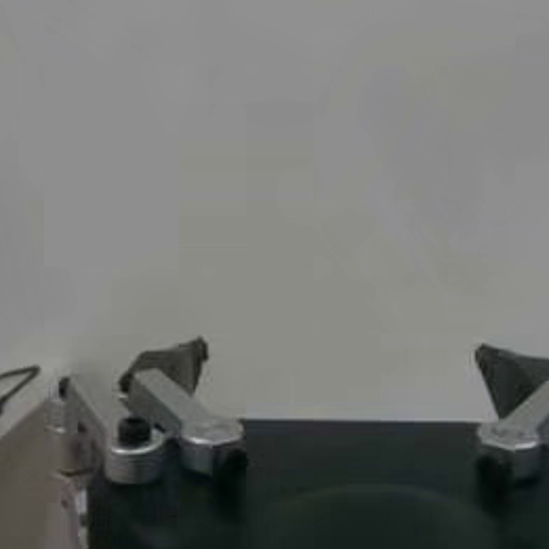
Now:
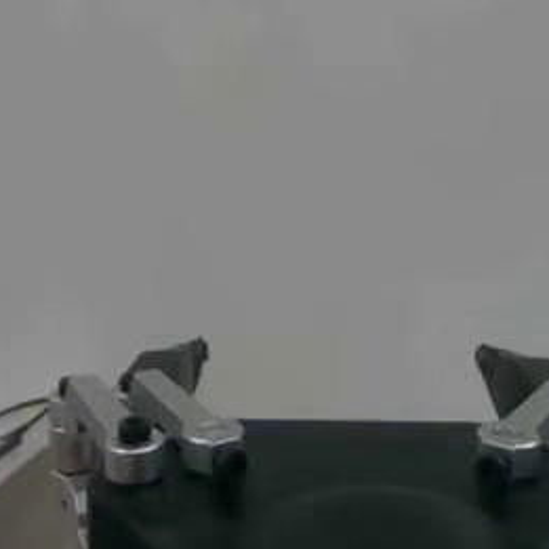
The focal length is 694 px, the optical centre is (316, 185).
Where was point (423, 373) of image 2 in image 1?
[398, 331]
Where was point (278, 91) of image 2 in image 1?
[249, 56]
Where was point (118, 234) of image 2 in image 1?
[92, 202]
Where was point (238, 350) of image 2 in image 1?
[215, 314]
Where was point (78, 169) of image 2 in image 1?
[49, 138]
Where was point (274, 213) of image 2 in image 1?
[248, 178]
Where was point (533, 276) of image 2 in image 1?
[503, 235]
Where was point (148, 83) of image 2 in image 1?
[117, 49]
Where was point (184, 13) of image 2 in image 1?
out of view
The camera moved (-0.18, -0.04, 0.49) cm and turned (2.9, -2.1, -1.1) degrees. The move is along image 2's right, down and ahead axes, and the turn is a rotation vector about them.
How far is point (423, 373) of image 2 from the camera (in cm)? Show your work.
Same point in image 1: (398, 331)
Lens distortion: small
Without the rotation = (398, 331) rotated by (-2.9, 2.1, 1.1) degrees = (422, 371)
Parallax in y = 371 − 373 = -2 px, too small to triangulate
Depth by eye ≈ 66.9 cm
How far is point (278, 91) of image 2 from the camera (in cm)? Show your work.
Same point in image 1: (249, 56)
Lens distortion: small
Without the rotation = (249, 56) rotated by (-2.9, 2.1, 1.1) degrees = (277, 91)
Parallax in x = 277 − 278 = -1 px, too small to triangulate
Depth by eye ≈ 67.8 cm
